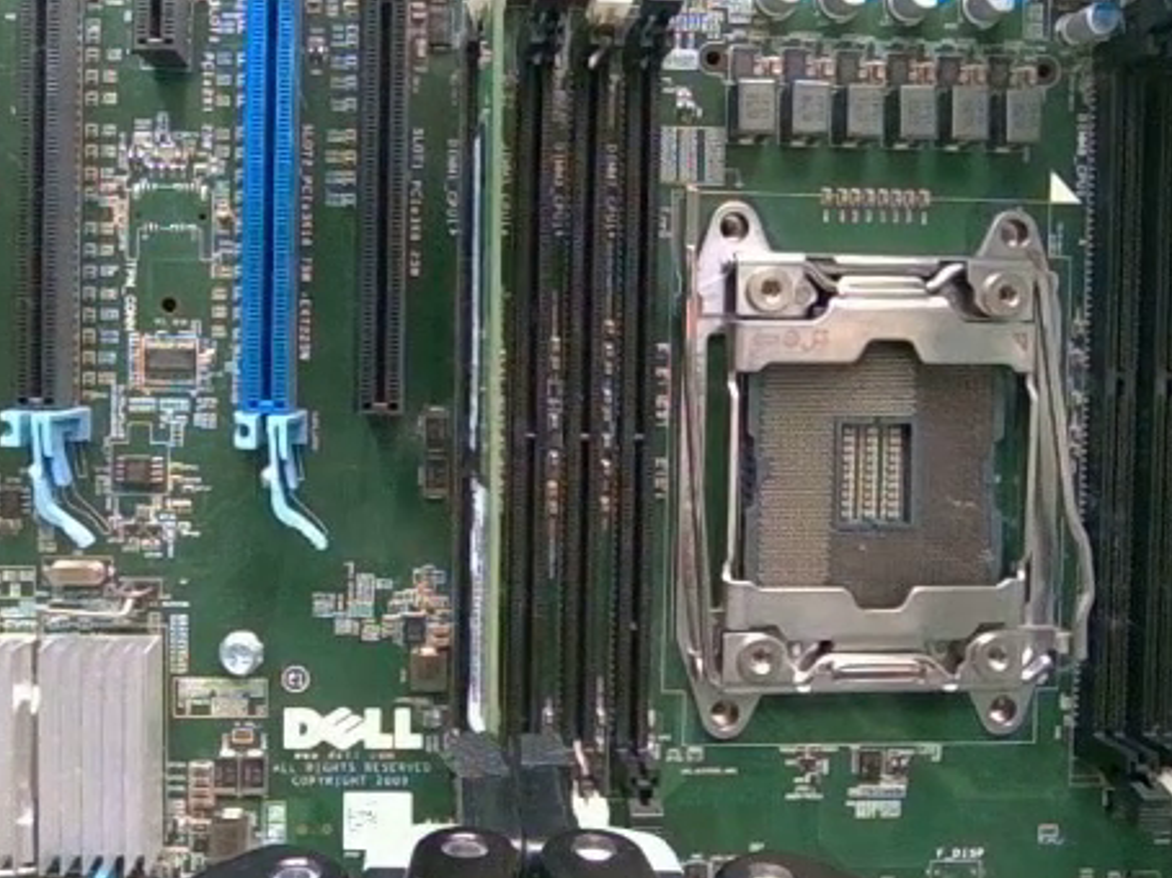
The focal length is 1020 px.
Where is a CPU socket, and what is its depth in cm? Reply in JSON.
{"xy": [889, 450], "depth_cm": 19.7}
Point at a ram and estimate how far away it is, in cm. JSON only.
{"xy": [481, 352], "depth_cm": 17.7}
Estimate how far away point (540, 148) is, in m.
0.194
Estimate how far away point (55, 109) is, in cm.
18.3
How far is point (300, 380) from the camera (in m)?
0.194
